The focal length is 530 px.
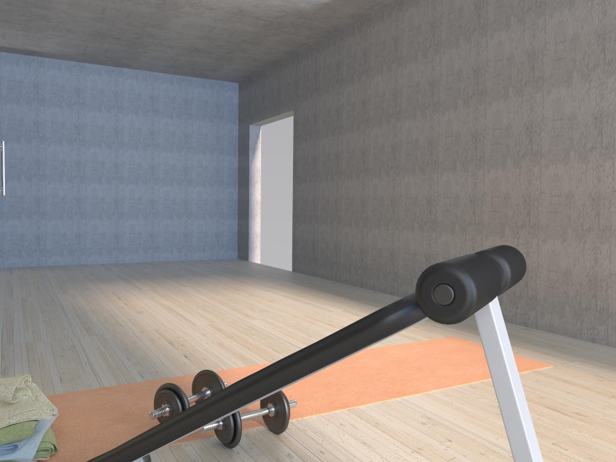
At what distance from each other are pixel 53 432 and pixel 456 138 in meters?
3.53

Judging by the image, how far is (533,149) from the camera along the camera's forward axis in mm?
3674

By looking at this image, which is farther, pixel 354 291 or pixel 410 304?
pixel 354 291

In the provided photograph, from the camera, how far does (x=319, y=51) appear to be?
20.3 ft

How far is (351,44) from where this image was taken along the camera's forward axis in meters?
5.61

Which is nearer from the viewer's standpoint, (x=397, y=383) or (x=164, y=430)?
(x=164, y=430)

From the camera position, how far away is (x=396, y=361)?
2.86 m

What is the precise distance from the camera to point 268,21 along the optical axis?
5590mm

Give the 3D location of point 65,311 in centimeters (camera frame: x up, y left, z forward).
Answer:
(-62, 186, 409)

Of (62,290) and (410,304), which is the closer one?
(410,304)

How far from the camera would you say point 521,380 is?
2.56 m

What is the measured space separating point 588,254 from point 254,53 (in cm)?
483

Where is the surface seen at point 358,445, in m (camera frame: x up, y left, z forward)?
(-0.74, -0.18, 1.84)

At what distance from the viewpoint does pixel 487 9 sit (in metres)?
4.01

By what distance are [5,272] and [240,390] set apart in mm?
6512

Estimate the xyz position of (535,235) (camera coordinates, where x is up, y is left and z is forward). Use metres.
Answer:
(-0.03, -1.56, 3.66)

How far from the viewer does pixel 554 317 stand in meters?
3.54

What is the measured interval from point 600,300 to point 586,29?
66.2 inches

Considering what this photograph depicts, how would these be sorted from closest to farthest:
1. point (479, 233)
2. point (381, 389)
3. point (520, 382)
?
point (520, 382)
point (381, 389)
point (479, 233)

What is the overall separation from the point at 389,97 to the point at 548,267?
228cm

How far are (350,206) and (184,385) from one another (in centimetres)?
351

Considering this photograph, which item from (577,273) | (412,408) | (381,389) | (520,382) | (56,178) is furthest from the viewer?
(56,178)

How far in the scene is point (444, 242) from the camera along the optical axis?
4.43 m
